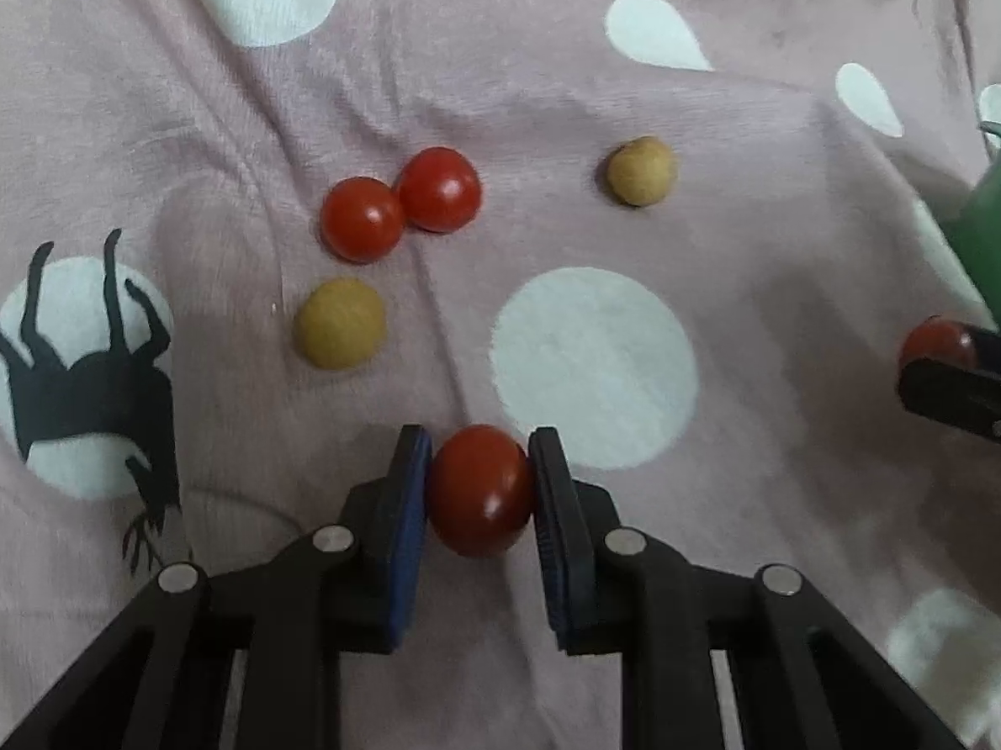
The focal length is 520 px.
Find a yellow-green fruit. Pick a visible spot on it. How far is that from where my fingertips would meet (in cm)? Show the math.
Where the fingertips would meet: pixel (484, 447), depth ≈ 13.1 cm
Yellow-green fruit: pixel (341, 319), depth ≈ 14.1 cm
Forward = object depth − fingertip depth = 14.1 − 13.1 = 1.0 cm
Right of the fingertips ≈ -4.0 cm
Down from the fingertips ≈ -3.3 cm
Straight-line distance = √(forward² + right² + down²) = √(1.0² + (-4.0)² + (-3.3)²) = 5.3 cm
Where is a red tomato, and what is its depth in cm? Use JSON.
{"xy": [477, 475], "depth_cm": 10.3}
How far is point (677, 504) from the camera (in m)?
0.138
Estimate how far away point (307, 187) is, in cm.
16.7
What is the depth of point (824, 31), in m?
0.269
